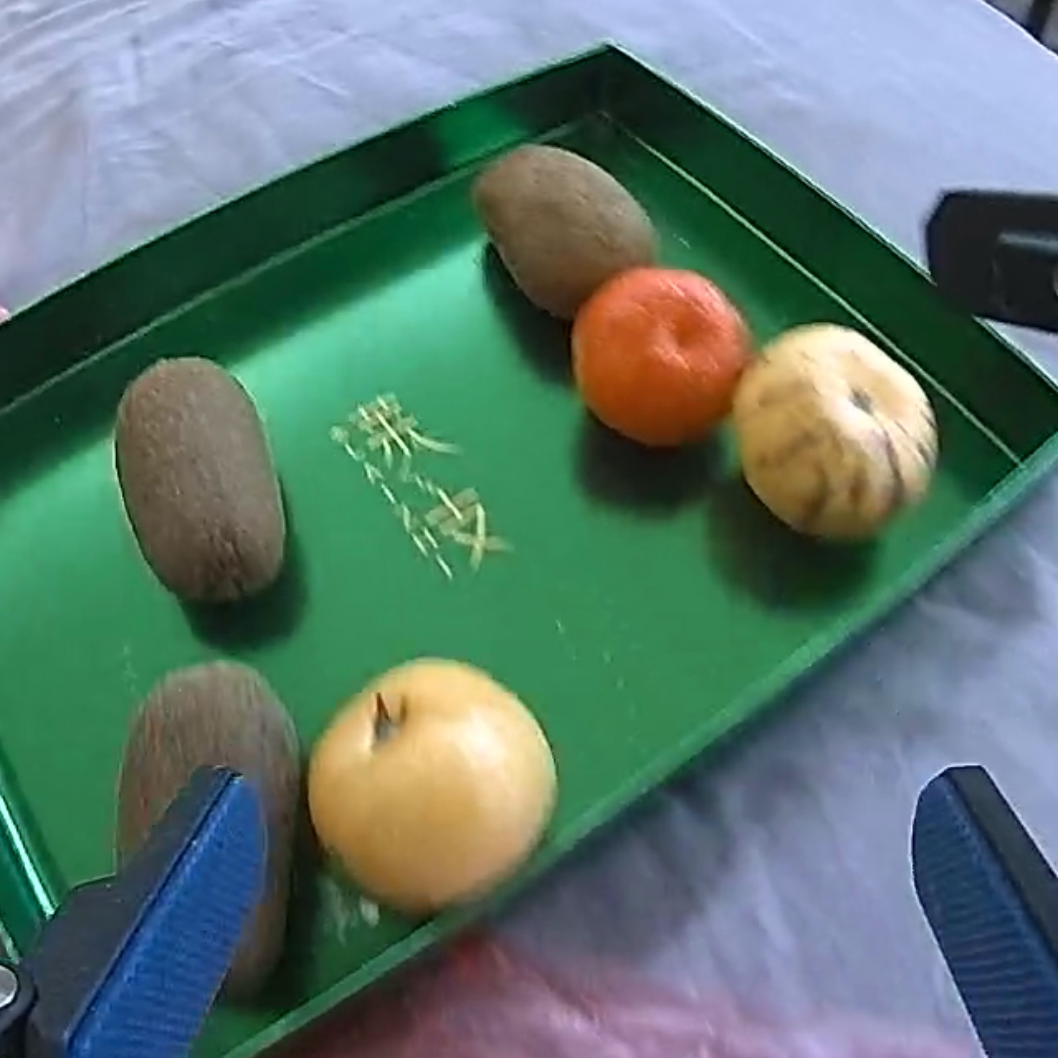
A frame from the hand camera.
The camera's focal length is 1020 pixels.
### Find the true width of the tangerine at x=660, y=341. Use a full sentence.
A grasp on the tangerine at x=660, y=341 requires a jaw opening of about 4.6cm.

### Hey, which is nearer the camera, the plain yellow fruit at x=430, y=781 or the tangerine at x=660, y=341? Use a full sentence.
Of the plain yellow fruit at x=430, y=781 and the tangerine at x=660, y=341, the camera is closer to the plain yellow fruit.

### Distance from the tangerine at x=660, y=341 to the green tray at x=633, y=594? Use a full sentence.
The actual distance between the green tray at x=633, y=594 and the tangerine at x=660, y=341 is close to 6.5cm.

